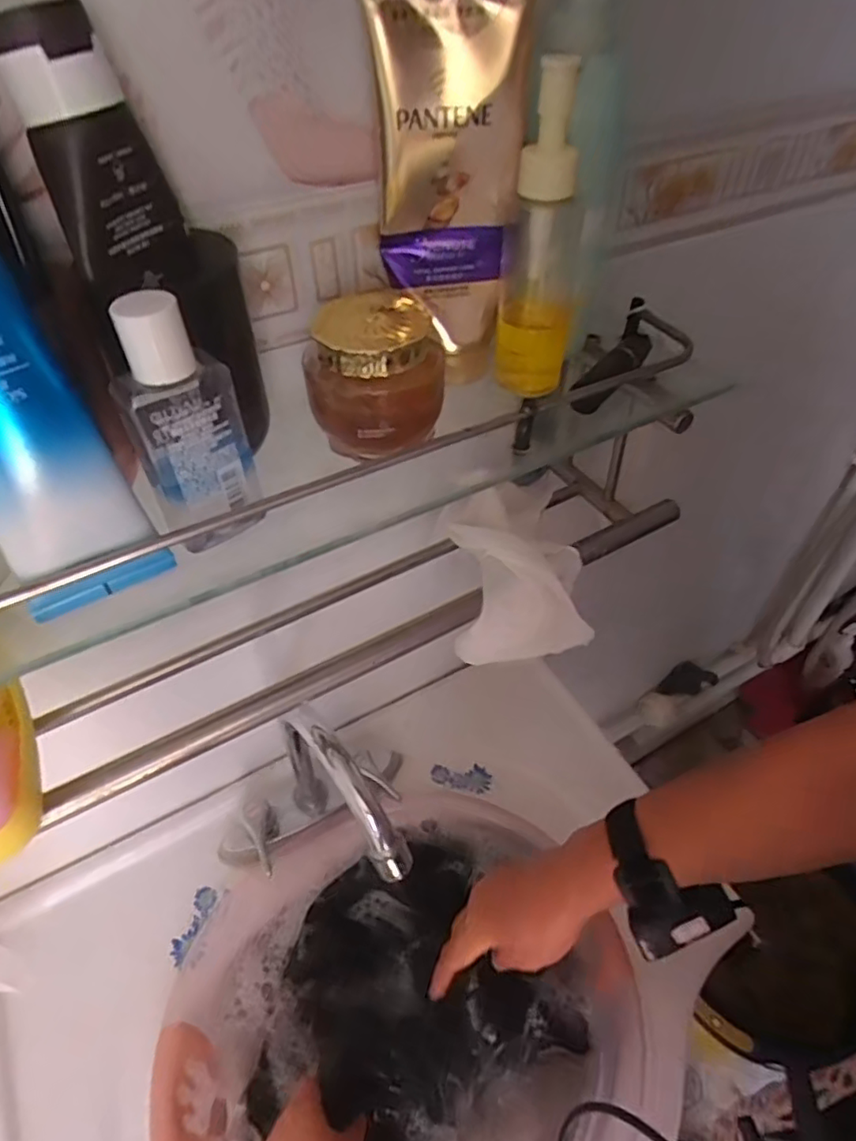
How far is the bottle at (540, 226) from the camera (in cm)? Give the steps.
Endpoints: (573, 55), (524, 399)
Actual size ~ 18.6 cm
Size in the image = sqrt((573 - 524)**2 + (399 - 55)**2) = 347 px
Focal length ~ 630 px
Distance from the camera = focal length * actual size / size in the image = 630 * 18.6 / 347 = 33.8 cm
